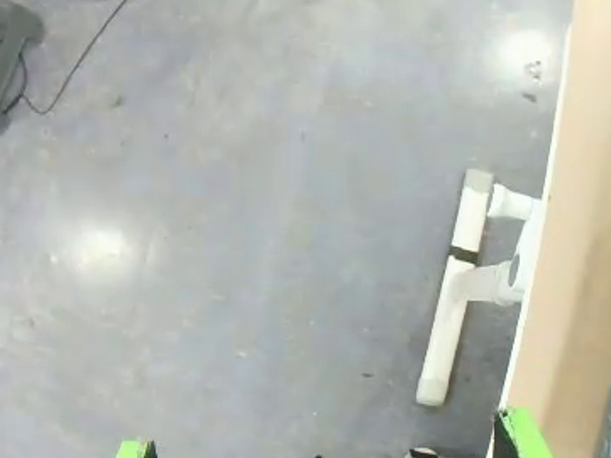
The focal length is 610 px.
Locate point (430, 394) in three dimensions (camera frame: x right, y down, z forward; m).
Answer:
(0.264, 0.351, 1.245)

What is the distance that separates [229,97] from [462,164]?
1.782 feet

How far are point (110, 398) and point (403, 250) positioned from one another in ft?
2.442

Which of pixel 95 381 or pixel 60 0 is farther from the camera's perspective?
pixel 60 0

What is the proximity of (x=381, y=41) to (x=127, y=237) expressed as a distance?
0.727m

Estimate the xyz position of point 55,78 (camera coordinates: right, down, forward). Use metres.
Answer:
(-0.623, -0.376, 1.406)

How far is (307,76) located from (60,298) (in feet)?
2.514

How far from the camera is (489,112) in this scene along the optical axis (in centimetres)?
131.5

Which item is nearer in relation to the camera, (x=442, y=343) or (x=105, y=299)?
(x=442, y=343)

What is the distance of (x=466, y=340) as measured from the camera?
127.7cm

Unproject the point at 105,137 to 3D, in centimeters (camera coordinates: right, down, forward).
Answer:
(-46.9, -21.6, 137.8)

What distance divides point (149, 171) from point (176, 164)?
6.6cm

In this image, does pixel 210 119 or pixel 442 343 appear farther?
pixel 210 119

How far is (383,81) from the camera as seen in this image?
52.62 inches

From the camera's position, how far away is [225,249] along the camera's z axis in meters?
1.332

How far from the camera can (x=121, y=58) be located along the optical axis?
1.394 metres

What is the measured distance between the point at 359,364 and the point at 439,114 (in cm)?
57.7

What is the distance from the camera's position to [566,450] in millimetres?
413

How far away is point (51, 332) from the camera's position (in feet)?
4.434

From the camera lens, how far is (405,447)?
1.268m

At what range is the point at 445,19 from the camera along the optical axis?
1339 mm
